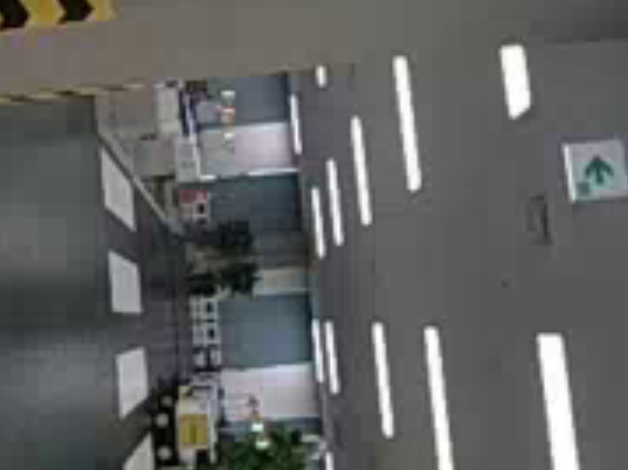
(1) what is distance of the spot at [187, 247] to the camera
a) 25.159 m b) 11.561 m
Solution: b
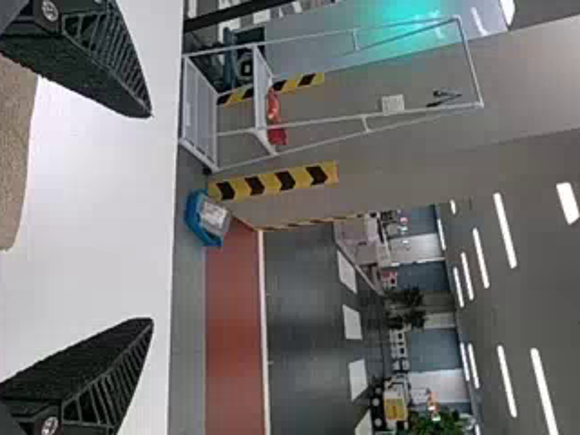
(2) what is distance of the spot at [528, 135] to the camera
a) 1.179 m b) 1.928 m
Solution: b
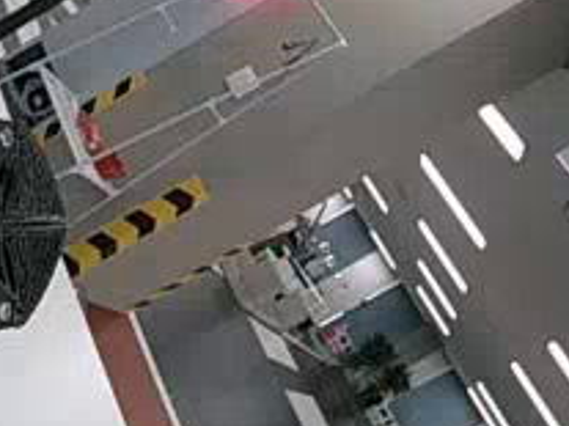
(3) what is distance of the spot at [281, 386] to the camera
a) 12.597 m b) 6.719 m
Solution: b
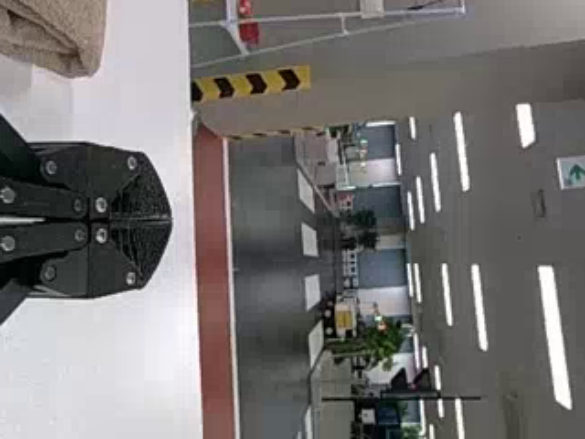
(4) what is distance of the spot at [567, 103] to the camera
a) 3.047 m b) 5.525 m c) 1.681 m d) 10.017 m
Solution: a
